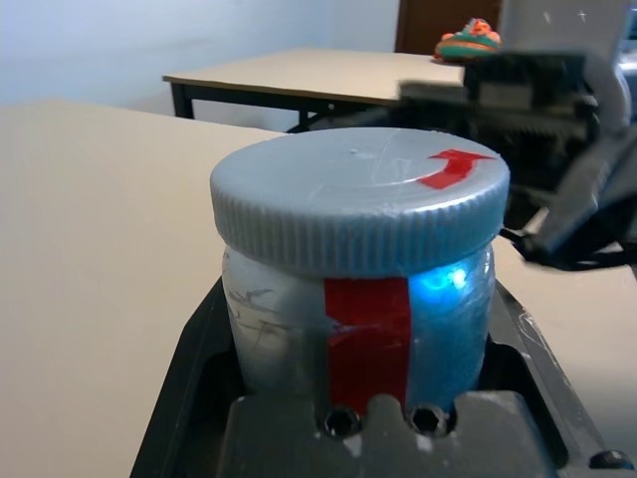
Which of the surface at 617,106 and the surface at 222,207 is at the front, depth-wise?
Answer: The surface at 222,207 is closer.
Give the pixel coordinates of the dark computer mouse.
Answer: This photo doesn't show any dark computer mouse.
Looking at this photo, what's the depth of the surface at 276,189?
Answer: Somewhere near 2.6 inches.
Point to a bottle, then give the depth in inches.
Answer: 258,334, 2.9 inches
